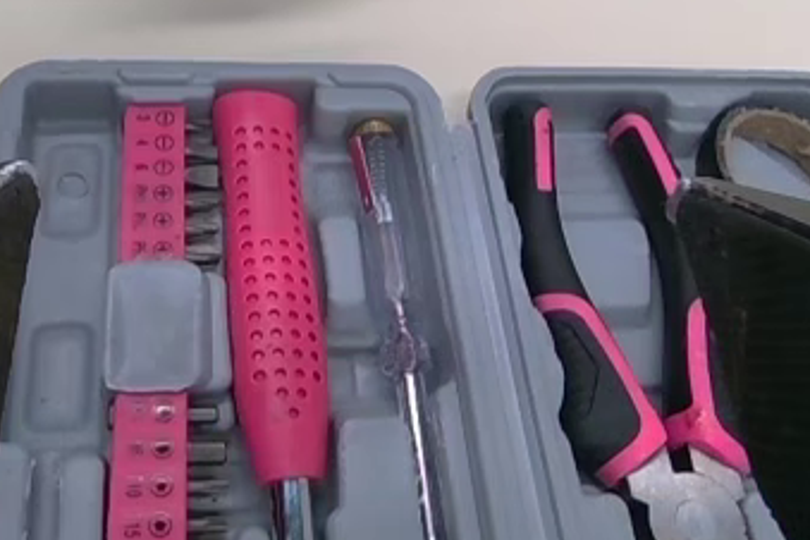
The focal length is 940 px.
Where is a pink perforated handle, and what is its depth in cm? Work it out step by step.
Location: (271, 271)
Edge pixels: (228, 289), (316, 282)
Apparent span = √((316 - 228)² + (289 - 282)²) = 88 px
Actual span ≈ 2.1 cm
Distance = focal length × actual span / apparent span = 940 × 2.1 / 88 = 22.4 cm
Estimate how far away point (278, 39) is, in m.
0.286
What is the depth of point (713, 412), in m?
0.210
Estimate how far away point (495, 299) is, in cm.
22.2
